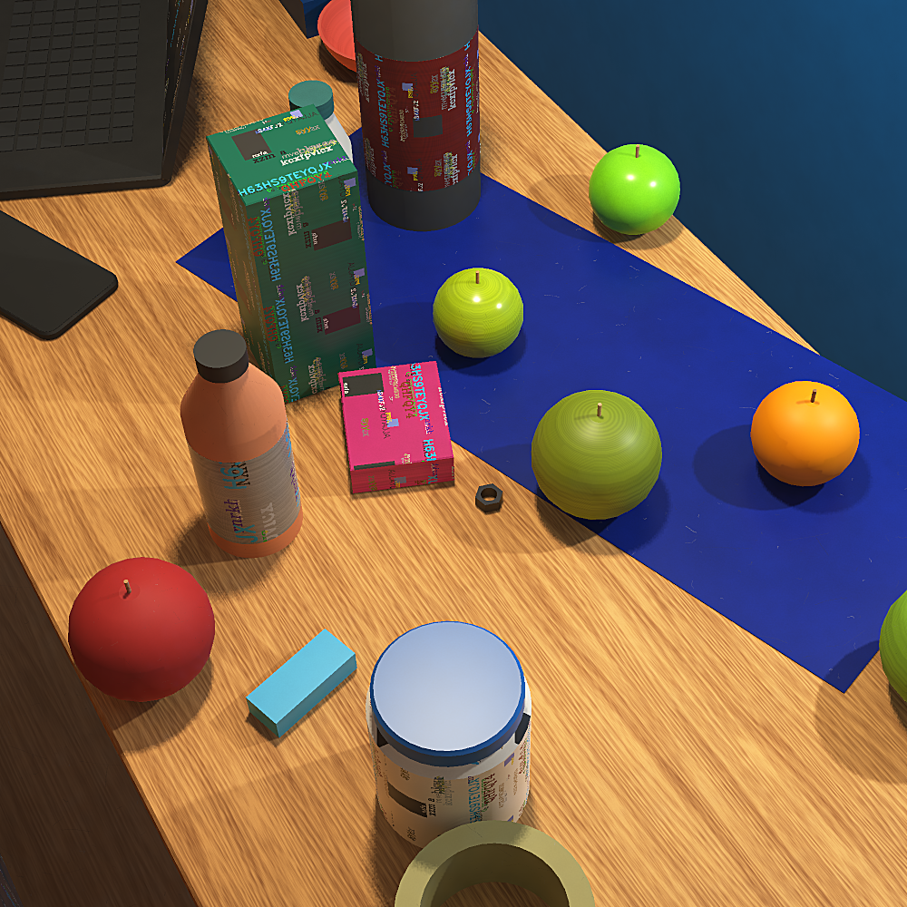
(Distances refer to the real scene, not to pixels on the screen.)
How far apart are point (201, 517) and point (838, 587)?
407 mm

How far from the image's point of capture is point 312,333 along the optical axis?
3.296 ft

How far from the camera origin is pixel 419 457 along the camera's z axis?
3.209 feet

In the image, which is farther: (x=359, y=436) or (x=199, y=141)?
(x=199, y=141)

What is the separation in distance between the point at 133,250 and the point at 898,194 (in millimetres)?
748

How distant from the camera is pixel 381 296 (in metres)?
1.109

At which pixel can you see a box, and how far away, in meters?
(295, 248), 0.944 meters

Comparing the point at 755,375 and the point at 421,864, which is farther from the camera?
the point at 755,375

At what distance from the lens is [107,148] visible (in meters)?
1.208

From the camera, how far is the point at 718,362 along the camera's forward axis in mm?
1059

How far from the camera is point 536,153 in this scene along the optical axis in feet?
3.964

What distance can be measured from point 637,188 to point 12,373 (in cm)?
46.6

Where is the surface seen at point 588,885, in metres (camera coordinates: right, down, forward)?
(0.068, 0.219, 0.768)

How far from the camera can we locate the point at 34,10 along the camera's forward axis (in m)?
1.331

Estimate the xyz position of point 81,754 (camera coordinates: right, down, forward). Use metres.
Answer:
(-0.441, 0.356, 1.793)

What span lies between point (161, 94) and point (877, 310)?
2.515 feet

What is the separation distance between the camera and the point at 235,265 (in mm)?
1011

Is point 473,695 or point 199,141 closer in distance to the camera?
point 473,695
